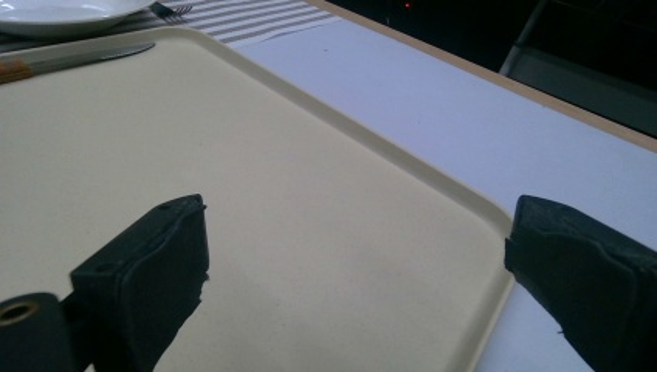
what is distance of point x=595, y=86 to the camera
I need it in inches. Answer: 55.8 inches
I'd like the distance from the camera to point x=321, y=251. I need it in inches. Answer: 7.5 inches
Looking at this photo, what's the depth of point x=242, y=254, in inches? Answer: 7.1 inches
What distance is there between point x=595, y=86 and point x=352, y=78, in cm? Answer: 156.5 centimetres
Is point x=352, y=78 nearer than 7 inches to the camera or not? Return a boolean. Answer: false
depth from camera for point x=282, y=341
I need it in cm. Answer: 15.1 centimetres
